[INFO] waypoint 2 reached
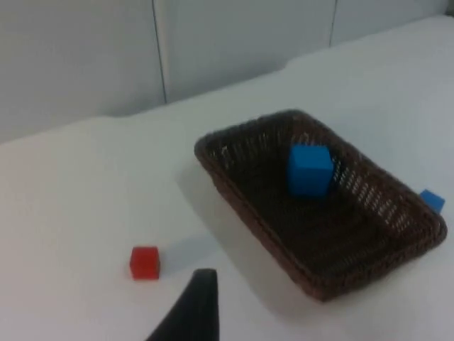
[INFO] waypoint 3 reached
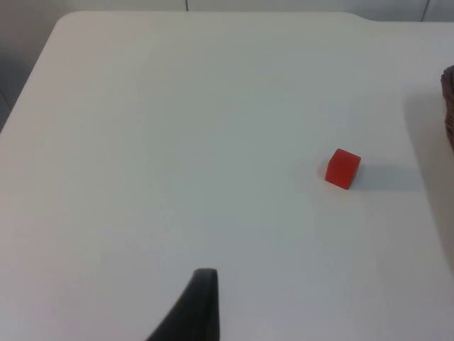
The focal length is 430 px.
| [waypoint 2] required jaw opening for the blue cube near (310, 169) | 64 millimeters |
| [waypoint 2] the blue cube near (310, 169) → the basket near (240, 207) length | 115 millimeters |
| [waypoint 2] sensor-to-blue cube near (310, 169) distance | 557 millimeters |
